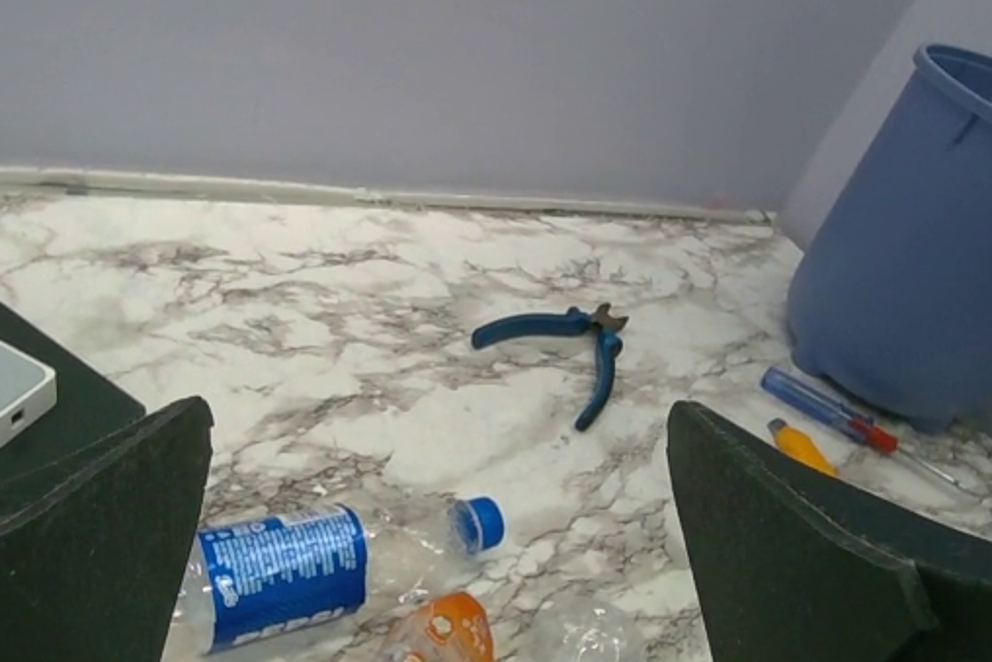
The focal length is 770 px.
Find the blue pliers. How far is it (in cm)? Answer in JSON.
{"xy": [537, 323], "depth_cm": 63.0}
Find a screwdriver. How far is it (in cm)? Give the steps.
Location: (793, 391)
Opposite edges: (762, 376), (956, 478)
Apparent size = sqrt((956 - 762)**2 + (478 - 376)**2) = 219 px
True size ~ 18.9 cm
Depth = focal length * true size / apparent size = 770 * 18.9 / 219 = 66.5 cm
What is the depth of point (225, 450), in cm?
46.3
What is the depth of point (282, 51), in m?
0.631
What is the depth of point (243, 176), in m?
0.694
